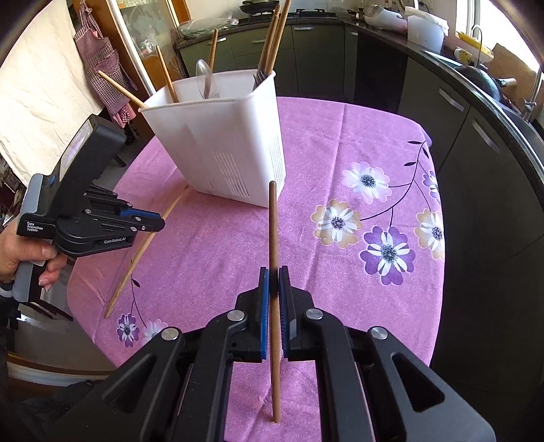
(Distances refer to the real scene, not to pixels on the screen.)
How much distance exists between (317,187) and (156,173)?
0.291 meters

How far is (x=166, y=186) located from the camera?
323 mm

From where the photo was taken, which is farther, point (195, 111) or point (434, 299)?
point (434, 299)

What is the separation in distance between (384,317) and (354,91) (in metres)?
1.623

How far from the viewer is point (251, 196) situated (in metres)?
0.253

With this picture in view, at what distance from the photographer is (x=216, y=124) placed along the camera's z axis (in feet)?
0.519

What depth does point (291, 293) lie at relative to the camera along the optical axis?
0.096 m

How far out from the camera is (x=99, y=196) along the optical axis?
173mm

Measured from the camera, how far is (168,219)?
28.7 cm

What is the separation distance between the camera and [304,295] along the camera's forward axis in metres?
0.097

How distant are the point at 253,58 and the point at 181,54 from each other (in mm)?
581

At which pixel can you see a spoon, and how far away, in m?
(206,77), 0.169 m

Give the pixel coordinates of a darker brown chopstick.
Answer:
(273,221)

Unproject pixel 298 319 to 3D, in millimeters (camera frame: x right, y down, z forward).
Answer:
(12, 40, 81)

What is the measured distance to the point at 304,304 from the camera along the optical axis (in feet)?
0.300

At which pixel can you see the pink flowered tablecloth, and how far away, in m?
(340, 136), 0.319 m

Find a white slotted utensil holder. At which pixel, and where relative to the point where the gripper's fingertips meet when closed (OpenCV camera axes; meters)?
[221,136], offset (-0.044, -0.114, 0.042)

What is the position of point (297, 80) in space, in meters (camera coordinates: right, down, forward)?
(0.229, -1.195, 1.434)

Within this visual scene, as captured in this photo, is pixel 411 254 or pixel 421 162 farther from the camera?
pixel 421 162

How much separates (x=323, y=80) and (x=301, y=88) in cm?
21.2

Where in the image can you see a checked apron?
(99,51)

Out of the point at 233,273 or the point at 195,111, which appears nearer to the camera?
the point at 195,111
